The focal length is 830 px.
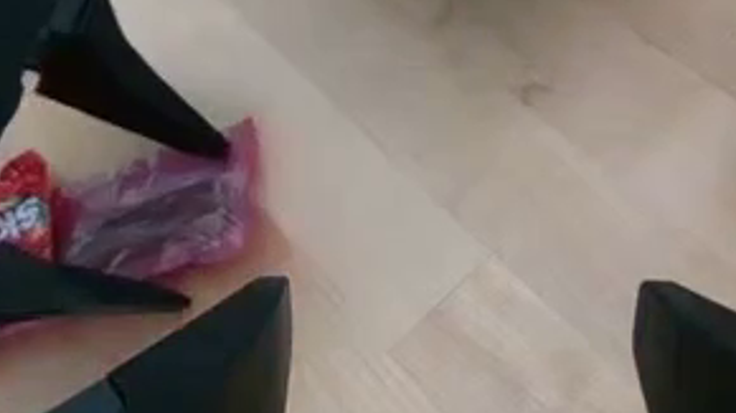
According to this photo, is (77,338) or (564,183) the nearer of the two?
(564,183)

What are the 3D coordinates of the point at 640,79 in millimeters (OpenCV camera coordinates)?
(95, -44, 281)

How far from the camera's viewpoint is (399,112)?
11.99 inches

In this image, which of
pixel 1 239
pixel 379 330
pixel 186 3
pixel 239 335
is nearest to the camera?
pixel 239 335

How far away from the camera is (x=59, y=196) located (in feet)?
1.100

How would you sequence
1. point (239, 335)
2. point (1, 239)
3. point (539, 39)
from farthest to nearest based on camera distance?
point (1, 239)
point (539, 39)
point (239, 335)

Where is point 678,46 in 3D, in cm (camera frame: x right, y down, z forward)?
(10.9, -5.6, 28.1)

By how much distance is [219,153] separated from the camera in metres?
0.317

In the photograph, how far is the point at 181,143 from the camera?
317 mm

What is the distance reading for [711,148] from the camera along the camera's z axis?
264 mm

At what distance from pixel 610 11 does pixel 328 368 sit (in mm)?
162

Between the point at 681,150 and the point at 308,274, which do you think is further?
the point at 308,274

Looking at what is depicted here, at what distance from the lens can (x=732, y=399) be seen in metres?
0.081

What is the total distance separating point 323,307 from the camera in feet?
0.929

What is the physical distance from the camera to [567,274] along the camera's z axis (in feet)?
0.861

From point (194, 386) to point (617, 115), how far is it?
23.3 centimetres

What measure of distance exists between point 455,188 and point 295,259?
6.2cm

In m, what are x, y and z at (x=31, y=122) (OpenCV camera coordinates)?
(-0.146, -0.037, 0.359)

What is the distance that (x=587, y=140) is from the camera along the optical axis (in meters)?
0.278

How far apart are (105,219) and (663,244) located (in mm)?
206

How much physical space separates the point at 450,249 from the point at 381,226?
0.026m

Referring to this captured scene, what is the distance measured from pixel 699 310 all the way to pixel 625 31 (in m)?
0.217

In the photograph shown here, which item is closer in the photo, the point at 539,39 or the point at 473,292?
the point at 473,292
